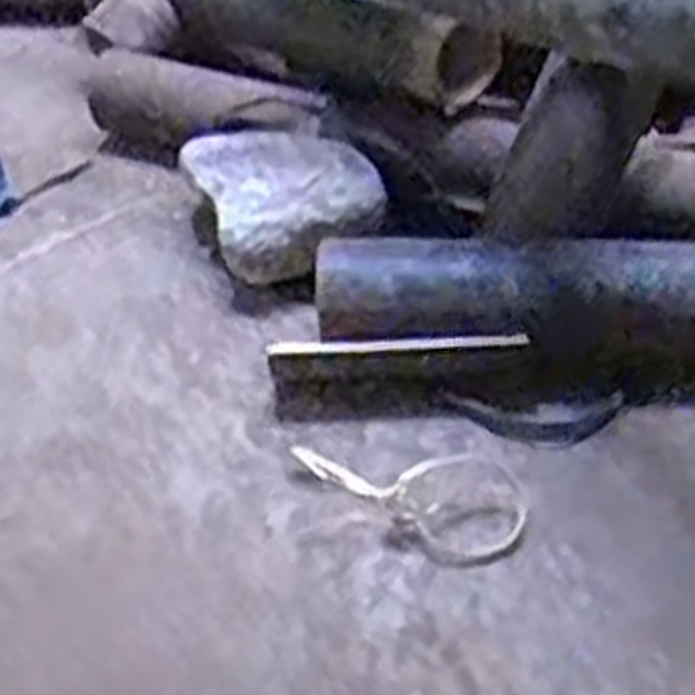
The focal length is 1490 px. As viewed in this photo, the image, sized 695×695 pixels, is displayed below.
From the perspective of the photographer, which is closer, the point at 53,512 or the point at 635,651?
the point at 635,651

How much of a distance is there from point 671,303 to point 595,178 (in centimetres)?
14.1

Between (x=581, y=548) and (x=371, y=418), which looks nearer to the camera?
(x=581, y=548)

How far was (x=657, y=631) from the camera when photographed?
76.1cm

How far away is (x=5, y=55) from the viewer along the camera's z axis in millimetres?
1194

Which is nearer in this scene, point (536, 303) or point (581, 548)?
point (581, 548)

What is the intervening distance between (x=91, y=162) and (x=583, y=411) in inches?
17.01

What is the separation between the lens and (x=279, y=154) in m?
0.995

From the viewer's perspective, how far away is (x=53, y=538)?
856mm

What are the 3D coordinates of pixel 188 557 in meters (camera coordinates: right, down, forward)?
(-0.089, 0.117, 0.833)

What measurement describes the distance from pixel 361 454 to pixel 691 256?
234 mm

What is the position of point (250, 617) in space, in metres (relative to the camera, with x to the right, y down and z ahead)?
(-0.052, 0.147, 0.804)

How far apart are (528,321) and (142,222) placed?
0.999 ft

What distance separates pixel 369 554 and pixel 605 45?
301 millimetres

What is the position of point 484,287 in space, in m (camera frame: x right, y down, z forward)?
(0.081, -0.035, 0.872)

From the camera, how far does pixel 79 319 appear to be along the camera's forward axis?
98.0 cm

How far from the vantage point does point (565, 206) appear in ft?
3.270

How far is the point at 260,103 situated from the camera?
1.045 meters

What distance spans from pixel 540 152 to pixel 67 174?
343 mm

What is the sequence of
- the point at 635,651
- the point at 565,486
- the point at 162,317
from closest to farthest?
the point at 635,651, the point at 565,486, the point at 162,317

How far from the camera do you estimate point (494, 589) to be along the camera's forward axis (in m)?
0.790

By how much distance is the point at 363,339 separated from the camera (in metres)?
0.886

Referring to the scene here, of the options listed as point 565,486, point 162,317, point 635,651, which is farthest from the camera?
point 162,317
